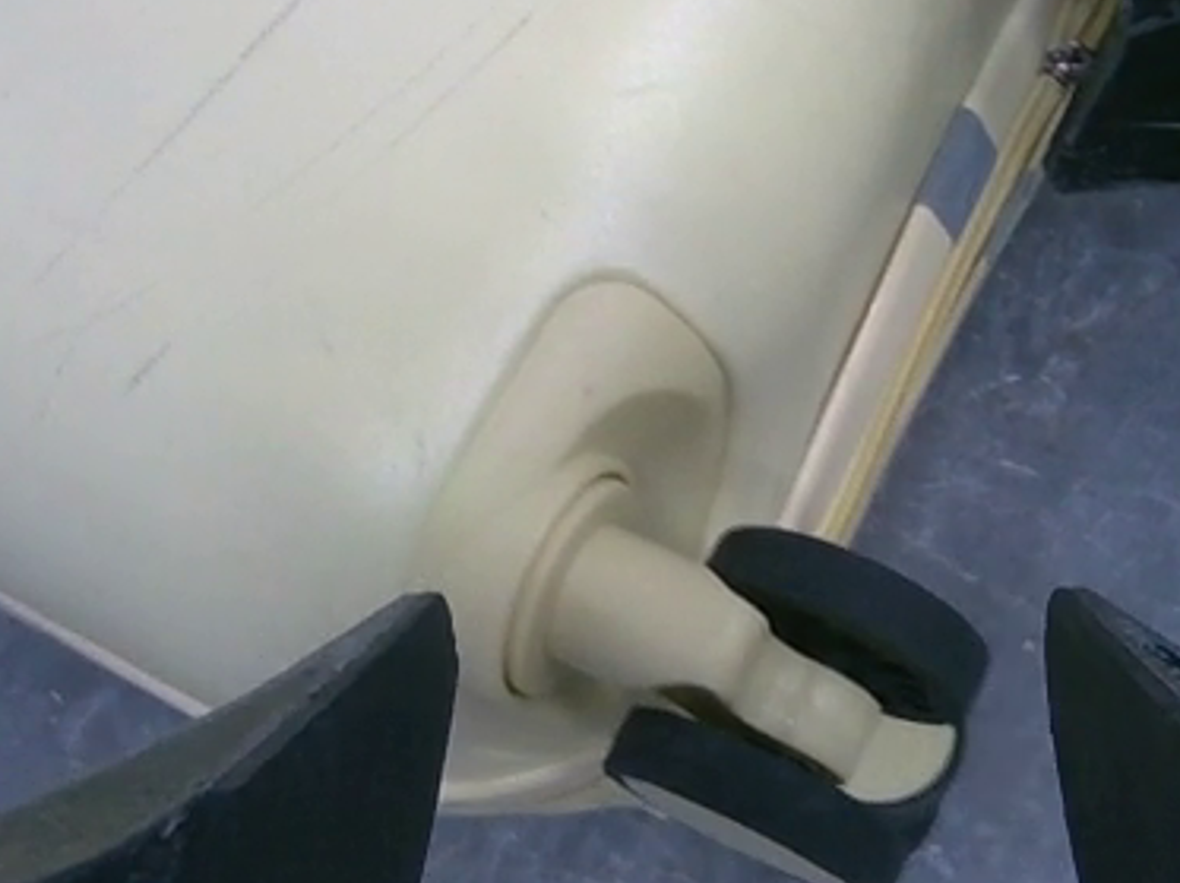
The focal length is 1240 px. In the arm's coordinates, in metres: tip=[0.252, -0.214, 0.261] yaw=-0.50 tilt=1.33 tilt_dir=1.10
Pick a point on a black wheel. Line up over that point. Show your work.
Black wheel: at (887, 609)
Spot straight below the gripper: (783, 727)
Error right in the image ≈ 0.018 m
Error up in the image ≈ 0.019 m
Image right, in the arm's axes = (cos(yaw), sin(yaw)) = (cos(-0.50), sin(-0.50)) = (0.878, -0.479)
Image up, in the arm's axes = (-sin(yaw), cos(yaw)) = (0.479, 0.878)
Move = error right × image right + error up × image up = 0.018 × (0.878, -0.479) + 0.019 × (0.479, 0.878) = (0.025, 0.008) m
New position = tip + move = (0.252, -0.214) + (0.025, 0.008) = (0.277, -0.206) m
Length of the move = √(0.025² + 0.008²) = 0.026 m
Lined up to begin with (within 0.02 m)? 0.026 ≥ 0.02, so no
